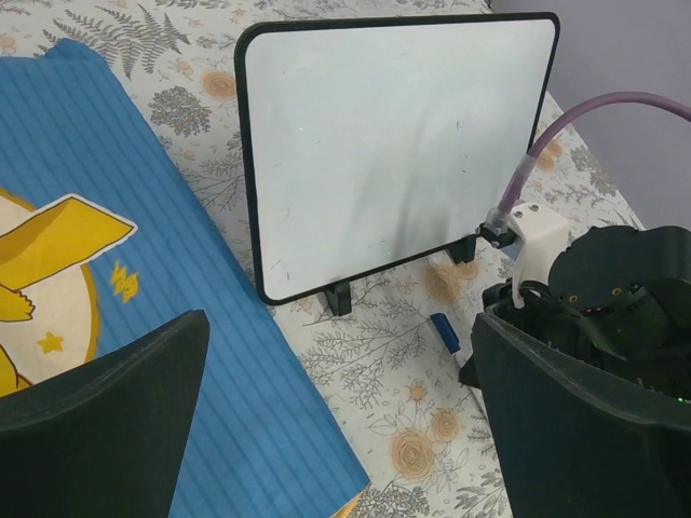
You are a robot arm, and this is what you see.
<question>What is the lateral distance, with direction, from the gripper tips to the grey floral-print table covering? Measure in cm.</question>
<answer>2.7 cm to the right or so.</answer>
<question>Please report the distance between the lens and the grey floral-print table covering. Measure in cm.</question>
<answer>That's 41.8 cm.</answer>
